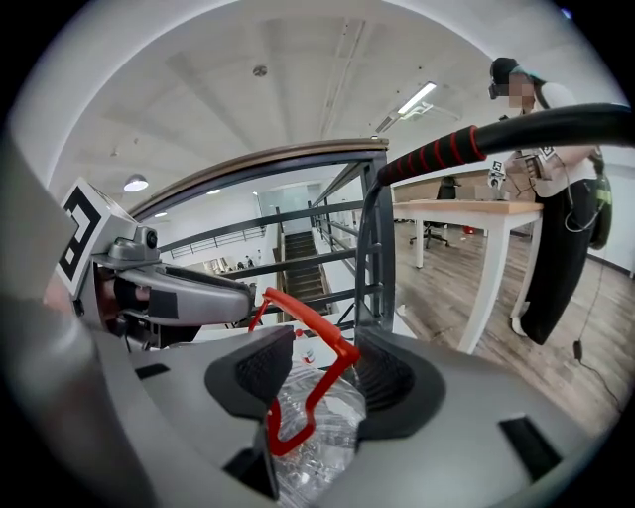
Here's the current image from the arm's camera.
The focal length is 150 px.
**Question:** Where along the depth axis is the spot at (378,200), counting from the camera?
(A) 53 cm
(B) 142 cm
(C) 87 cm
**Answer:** A

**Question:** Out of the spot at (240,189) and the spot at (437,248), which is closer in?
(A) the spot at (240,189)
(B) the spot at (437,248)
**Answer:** B

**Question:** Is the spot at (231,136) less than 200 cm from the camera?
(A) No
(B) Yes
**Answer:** A

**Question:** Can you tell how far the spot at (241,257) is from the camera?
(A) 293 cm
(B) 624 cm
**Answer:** B

